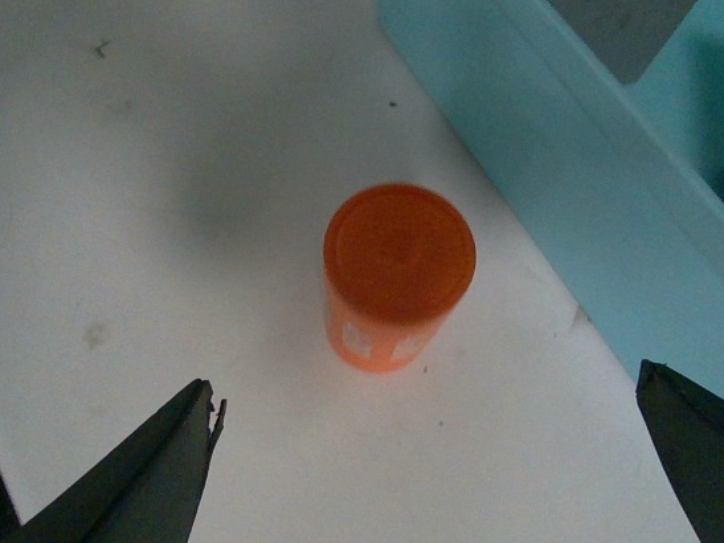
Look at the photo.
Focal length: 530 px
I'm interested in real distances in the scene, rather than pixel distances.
How long would a straight line from the spot at pixel (39, 99) to the spot at pixel (543, 166) be? Tell me briefly.

About 24.4 centimetres, straight-line.

Give me the depth of the spot at pixel (37, 156). Tell me briefly.

About 25.0 centimetres.

So how far away from us is the spot at pixel (254, 440) in this picture? Tell me briefly.

I'd say 21.2 centimetres.

Now find how far the spot at pixel (487, 346) is from the spot at pixel (7, 192). Tell me briefly.

About 23.1 centimetres apart.

How far into the scene is the spot at pixel (543, 166), counting from the camera? Tell me briefly.

Depth: 20.6 centimetres.

The spot at pixel (39, 99) closer than 20 centimetres to the lens?

no

Please give distance of the spot at pixel (630, 286) from the spot at pixel (37, 156). Tell me briefly.

Best guess: 26.8 centimetres.

